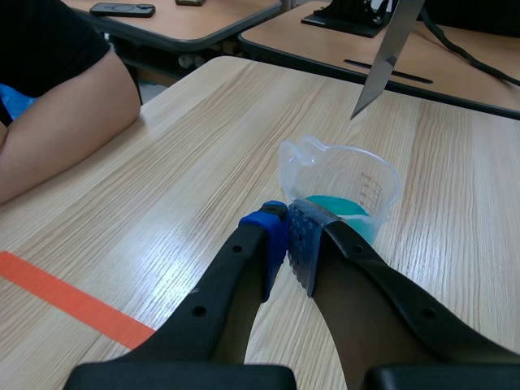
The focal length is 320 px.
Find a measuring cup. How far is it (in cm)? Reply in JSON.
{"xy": [351, 182], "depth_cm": 30.2}
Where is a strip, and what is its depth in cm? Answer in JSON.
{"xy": [87, 309], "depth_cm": 26.6}
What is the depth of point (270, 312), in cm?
27.0
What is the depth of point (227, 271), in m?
0.071
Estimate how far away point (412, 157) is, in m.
0.433
